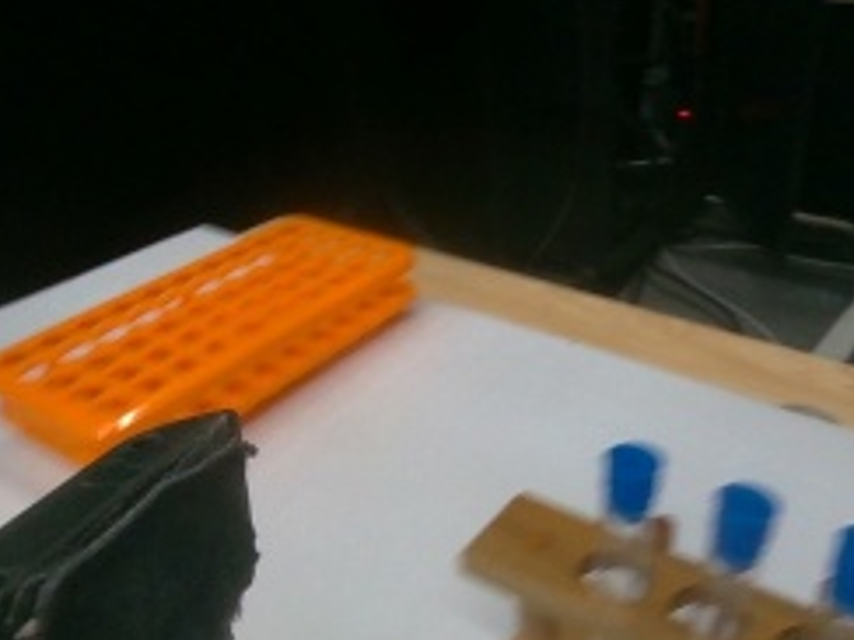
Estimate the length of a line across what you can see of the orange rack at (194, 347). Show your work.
Actual size ≈ 25.2 cm
Edges: (22, 430), (411, 245)
Apparent size = √((411 - 22)² + (430 - 245)²) = 431 px
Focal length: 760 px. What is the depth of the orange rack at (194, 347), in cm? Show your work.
Distance from the camera = focal length · actual size / apparent size = 760 · 25.2 / 431 = 44.4 cm
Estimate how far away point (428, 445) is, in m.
0.417
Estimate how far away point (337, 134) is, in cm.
165.8
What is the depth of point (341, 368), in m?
0.484
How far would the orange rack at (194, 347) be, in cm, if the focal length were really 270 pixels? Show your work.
Distance from the camera = focal length · actual size / apparent size = 270 · 25.2 / 431 = 15.8 cm
